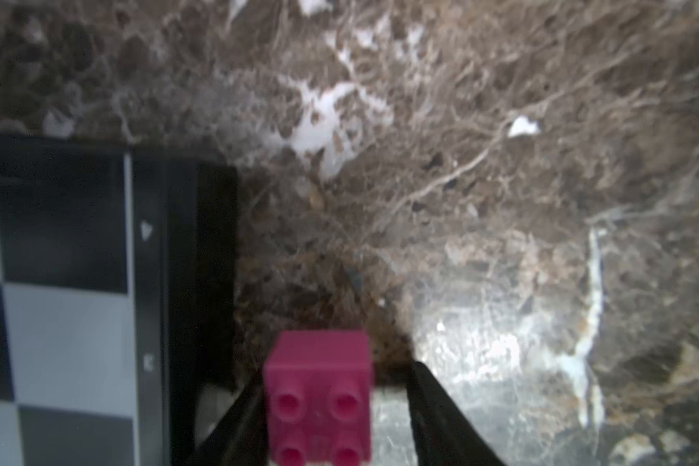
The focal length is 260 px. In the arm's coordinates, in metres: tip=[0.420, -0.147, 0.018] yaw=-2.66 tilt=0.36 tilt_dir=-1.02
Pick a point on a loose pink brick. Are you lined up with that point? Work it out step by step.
Loose pink brick: pixel (320, 397)
Where the gripper would land: (338, 373)
Error right in the image ≈ -0.005 m
Error up in the image ≈ 0.005 m (measured in the arm's xy plane; from this camera angle, the point appears below the landing spot)
Image right, in the arm's axes = (cos(yaw), sin(yaw)) = (cos(-2.66), sin(-2.66)) = (-0.886, -0.463)
Image up, in the arm's axes = (-sin(yaw), cos(yaw)) = (0.463, -0.886)
Move = error right * image right + error up * image up = -0.005 * (-0.886, -0.463) + 0.005 * (0.463, -0.886) = (0.007, -0.002) m
Target = tip + move = (0.420, -0.147) + (0.007, -0.002) = (0.427, -0.149) m
Distance to move = sqrt(0.007^2 + (-0.002)^2) = 0.007 m
Lined up (within 0.02 m)? 0.007 < 0.02, so yes
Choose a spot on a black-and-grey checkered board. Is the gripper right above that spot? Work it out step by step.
Black-and-grey checkered board: pixel (52, 282)
Where the gripper would land: (338, 373)
Error right in the image ≈ -0.071 m
Error up in the image ≈ 0.041 m
Image right, in the arm's axes = (cos(yaw), sin(yaw)) = (cos(-2.66), sin(-2.66)) = (-0.886, -0.463)
Image up, in the arm's axes = (-sin(yaw), cos(yaw)) = (0.463, -0.886)
Move = error right * image right + error up * image up = -0.071 * (-0.886, -0.463) + 0.041 * (0.463, -0.886) = (0.082, -0.003) m
Target = tip + move = (0.420, -0.147) + (0.082, -0.003) = (0.502, -0.150) m
Distance to move = sqrt(0.082^2 + (-0.003)^2) = 0.082 m
Lined up (within 0.02 m)? 0.082 >= 0.02, so no
